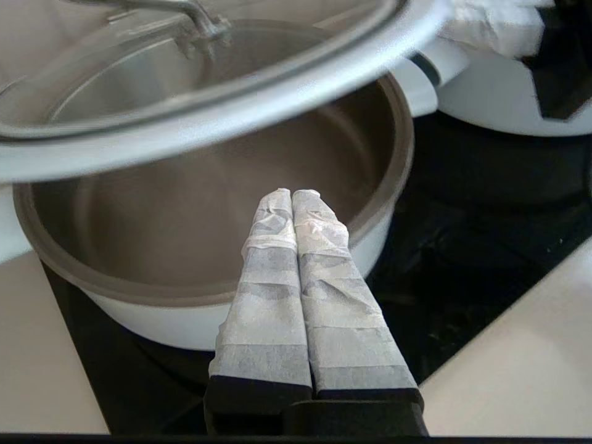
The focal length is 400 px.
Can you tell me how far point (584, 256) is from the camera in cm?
37.5

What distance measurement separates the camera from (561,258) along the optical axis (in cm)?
37.6

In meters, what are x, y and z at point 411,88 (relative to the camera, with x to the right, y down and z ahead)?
(0.106, -0.125, 0.386)

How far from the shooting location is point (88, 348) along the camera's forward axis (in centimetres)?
33.3

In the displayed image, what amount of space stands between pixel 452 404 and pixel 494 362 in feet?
0.162

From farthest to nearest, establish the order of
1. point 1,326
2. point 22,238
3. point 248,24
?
1. point 248,24
2. point 1,326
3. point 22,238

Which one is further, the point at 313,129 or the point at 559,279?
the point at 313,129

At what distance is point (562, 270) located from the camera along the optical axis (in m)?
0.368

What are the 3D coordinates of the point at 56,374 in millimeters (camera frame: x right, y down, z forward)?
(-205, 130, 320)

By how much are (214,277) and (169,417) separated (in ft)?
0.405

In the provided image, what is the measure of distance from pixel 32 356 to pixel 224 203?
0.752 ft

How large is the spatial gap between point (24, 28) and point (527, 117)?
54.0cm

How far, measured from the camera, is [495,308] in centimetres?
35.1

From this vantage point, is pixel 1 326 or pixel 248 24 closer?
pixel 1 326

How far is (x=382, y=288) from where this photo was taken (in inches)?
14.38

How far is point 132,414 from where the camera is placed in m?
0.302

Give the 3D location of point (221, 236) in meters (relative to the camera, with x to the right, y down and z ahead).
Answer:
(-0.076, 0.015, 0.403)

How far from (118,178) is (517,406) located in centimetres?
41.9

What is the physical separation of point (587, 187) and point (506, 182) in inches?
2.88

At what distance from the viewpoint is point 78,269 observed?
0.843 ft

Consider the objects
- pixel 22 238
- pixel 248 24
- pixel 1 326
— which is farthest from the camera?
pixel 248 24

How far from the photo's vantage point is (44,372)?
32.1 cm
